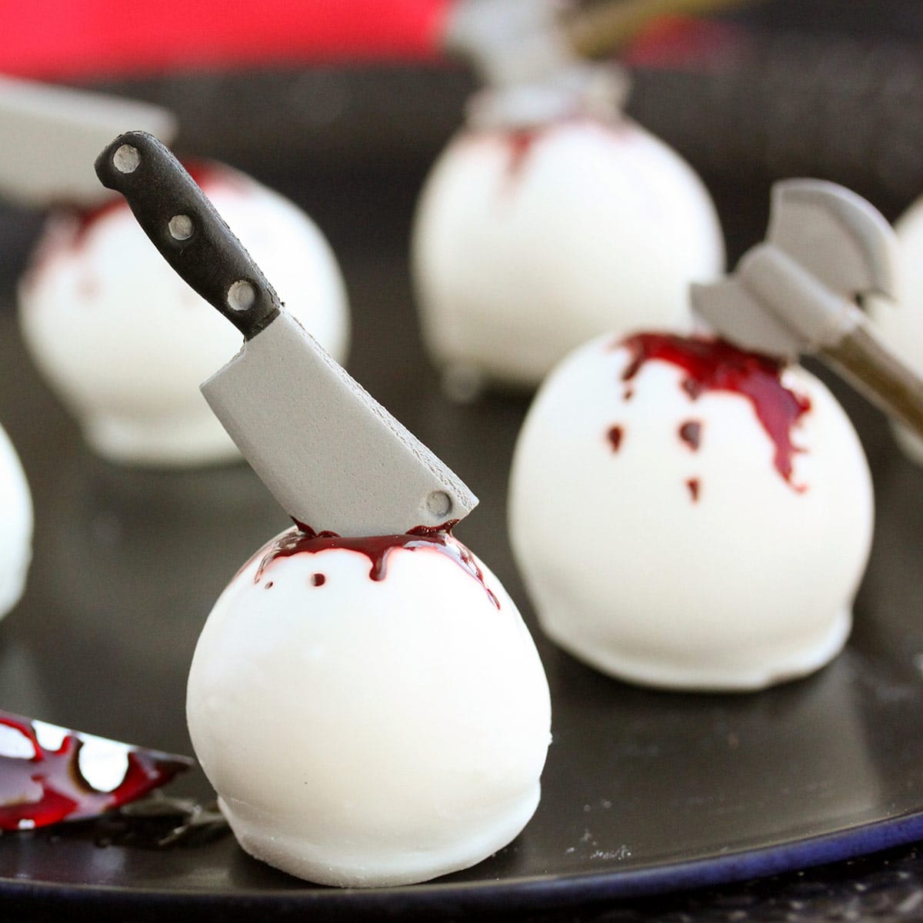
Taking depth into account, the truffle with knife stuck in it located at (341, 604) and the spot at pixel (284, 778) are 0.017 m apart.
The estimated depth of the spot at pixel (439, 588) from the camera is 0.214 m.
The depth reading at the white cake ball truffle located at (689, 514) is 0.253 m.
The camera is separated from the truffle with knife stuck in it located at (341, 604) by 0.211 m.
